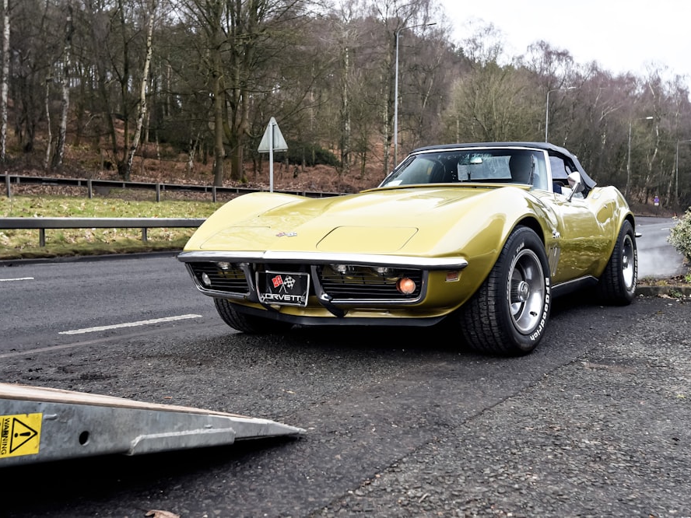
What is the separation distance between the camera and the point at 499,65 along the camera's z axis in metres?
49.3

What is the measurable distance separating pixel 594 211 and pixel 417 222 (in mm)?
2458

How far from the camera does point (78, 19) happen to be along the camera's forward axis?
29960 mm

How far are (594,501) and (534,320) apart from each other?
2138mm

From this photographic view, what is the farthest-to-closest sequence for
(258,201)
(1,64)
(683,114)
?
1. (683,114)
2. (1,64)
3. (258,201)

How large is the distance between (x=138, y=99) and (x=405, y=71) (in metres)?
20.9

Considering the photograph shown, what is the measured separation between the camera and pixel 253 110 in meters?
31.2

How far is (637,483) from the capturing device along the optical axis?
81.4 inches

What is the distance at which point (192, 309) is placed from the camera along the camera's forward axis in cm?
590

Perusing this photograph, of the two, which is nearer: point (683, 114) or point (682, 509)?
point (682, 509)

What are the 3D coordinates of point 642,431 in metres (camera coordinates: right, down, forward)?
(1.15, 0.67, 2.55)

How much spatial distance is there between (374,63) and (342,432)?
44086 mm

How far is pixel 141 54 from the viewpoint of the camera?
3112 centimetres

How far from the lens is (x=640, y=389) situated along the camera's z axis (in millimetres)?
3136

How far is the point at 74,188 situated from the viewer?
69.9 ft

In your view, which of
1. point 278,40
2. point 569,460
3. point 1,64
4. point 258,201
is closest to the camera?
point 569,460

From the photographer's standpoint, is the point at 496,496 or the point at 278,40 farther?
the point at 278,40

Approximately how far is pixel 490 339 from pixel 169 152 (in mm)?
40956

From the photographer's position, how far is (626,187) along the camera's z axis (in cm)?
5877

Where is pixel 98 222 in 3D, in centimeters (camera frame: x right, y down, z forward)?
(-447, -67, 1212)

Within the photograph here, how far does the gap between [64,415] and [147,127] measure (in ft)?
116

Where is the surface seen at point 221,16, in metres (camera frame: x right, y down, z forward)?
(-4.62, -9.04, 24.87)

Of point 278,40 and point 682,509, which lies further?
point 278,40
